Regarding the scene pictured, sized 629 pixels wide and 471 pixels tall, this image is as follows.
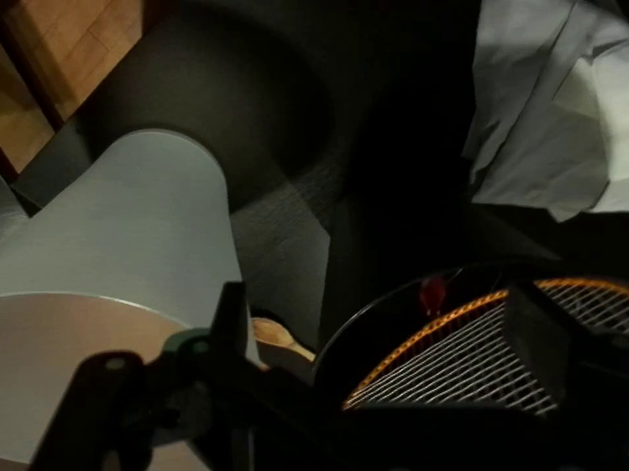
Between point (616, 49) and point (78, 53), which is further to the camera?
point (78, 53)

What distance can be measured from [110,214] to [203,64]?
0.776 feet

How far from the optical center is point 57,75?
127.1 cm

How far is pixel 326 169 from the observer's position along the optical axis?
59.8 centimetres

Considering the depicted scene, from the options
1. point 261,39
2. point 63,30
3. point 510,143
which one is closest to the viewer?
point 261,39

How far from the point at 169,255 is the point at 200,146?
264 mm

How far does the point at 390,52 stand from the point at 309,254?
281mm

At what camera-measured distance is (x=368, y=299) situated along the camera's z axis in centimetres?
36.4

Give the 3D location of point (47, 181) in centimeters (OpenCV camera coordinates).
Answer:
(-32.9, -6.7, 57.6)

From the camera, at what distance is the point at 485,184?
1.955 ft

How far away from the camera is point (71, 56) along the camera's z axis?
4.097 ft

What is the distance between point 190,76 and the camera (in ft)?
1.707

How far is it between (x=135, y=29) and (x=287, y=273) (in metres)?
0.905

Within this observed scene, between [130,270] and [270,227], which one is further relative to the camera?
[270,227]

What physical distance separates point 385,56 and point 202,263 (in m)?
0.323

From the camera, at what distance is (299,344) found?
0.761 m

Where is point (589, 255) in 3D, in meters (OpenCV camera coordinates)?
(0.395, 0.029, 0.717)

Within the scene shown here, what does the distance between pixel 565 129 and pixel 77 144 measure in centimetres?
56.7

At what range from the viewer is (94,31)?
1.220m

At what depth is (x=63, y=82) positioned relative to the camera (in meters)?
1.283

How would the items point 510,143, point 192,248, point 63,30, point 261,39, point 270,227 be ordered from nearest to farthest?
point 192,248
point 261,39
point 510,143
point 270,227
point 63,30

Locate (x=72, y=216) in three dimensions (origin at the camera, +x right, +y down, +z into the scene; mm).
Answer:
(-177, -14, 342)

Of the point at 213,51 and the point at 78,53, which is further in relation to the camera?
the point at 78,53
